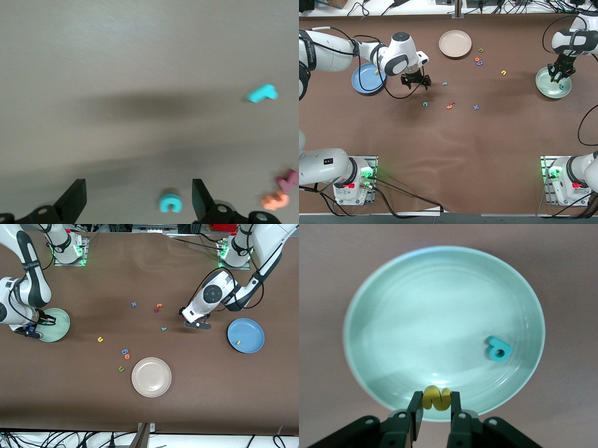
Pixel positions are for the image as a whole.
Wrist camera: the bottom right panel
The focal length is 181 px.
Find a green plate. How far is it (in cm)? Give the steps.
Location: (392, 317)
Endpoints: (344, 324), (544, 334)
Span in the image = √((544 − 344)² + (334 − 324)²) = 200 px
Actual span ≈ 19.0 cm
Distance = focal length × actual span / span in the image = 181 × 19.0 / 200 = 17.2 cm
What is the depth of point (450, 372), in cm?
22.0
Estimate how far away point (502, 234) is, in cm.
16.0
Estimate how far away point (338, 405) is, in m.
0.239
